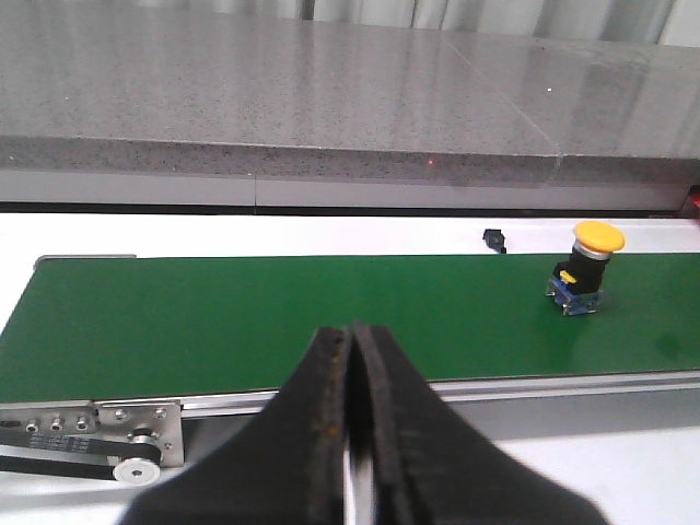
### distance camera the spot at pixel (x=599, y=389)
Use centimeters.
40.2 centimetres

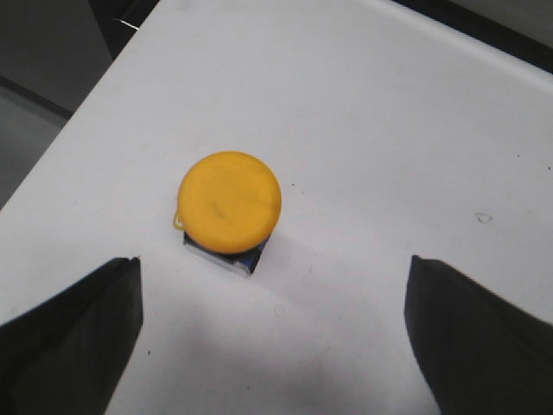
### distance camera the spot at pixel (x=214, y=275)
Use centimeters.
21.9 centimetres

